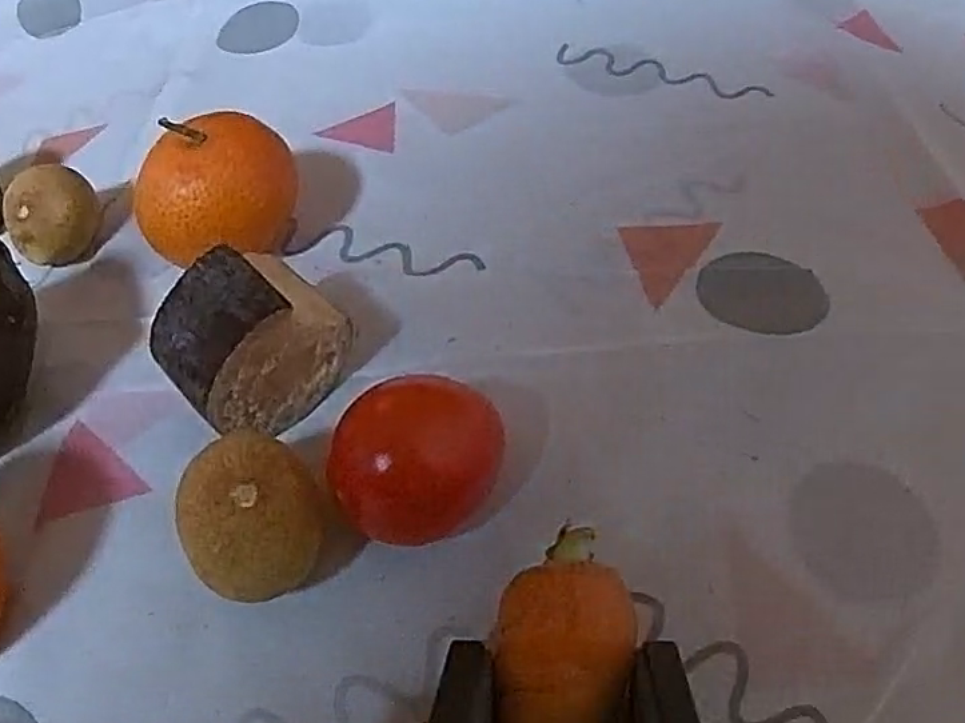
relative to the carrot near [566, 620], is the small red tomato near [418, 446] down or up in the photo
Up.
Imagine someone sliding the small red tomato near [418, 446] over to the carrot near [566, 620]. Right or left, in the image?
Right.
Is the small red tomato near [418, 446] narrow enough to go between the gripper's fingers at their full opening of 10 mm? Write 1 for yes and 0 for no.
0
